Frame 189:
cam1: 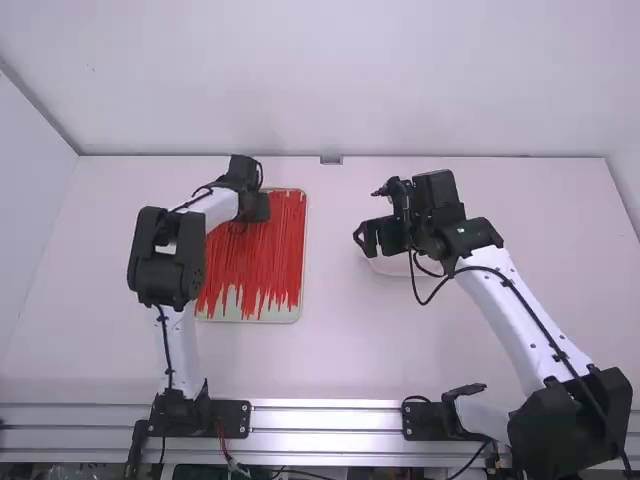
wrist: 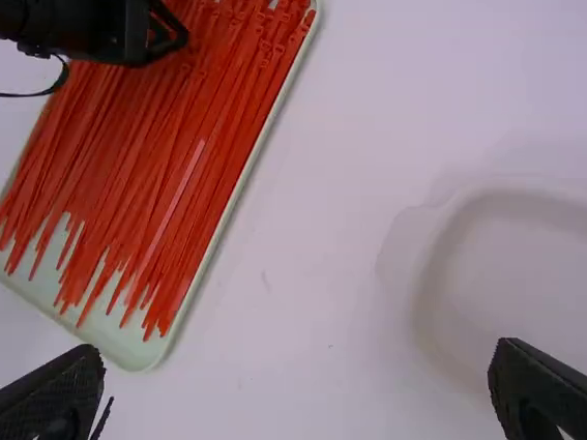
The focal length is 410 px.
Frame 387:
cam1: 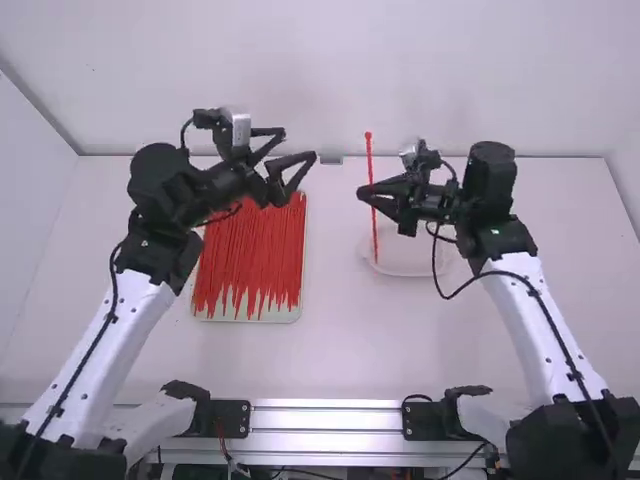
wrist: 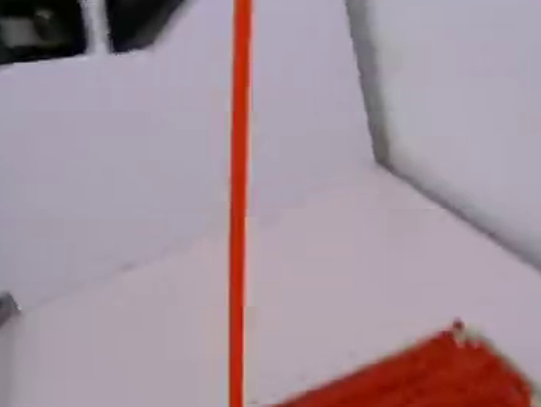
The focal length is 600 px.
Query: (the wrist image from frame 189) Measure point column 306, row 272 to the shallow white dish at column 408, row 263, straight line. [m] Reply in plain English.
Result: Straight-line distance, point column 306, row 272 to the shallow white dish at column 408, row 263: 0.090 meters.
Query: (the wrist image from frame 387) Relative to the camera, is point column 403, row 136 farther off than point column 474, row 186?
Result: yes
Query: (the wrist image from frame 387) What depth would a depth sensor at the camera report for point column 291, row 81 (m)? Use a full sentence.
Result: Measured from the camera, point column 291, row 81 is 0.907 meters away.
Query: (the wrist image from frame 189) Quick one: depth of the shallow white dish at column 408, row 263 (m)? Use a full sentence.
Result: The range from the camera to the shallow white dish at column 408, row 263 is 0.259 meters.
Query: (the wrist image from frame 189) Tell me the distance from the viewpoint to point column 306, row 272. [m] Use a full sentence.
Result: Point column 306, row 272 lies at roughly 0.323 meters from the camera.
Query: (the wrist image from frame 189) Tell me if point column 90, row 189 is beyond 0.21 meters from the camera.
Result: yes
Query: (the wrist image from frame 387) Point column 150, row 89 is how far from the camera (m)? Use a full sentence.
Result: Judging by eye, point column 150, row 89 is 0.838 meters from the camera.
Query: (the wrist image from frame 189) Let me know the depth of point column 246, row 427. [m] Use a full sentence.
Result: Seen from the camera, point column 246, row 427 lies at a depth of 0.314 meters.
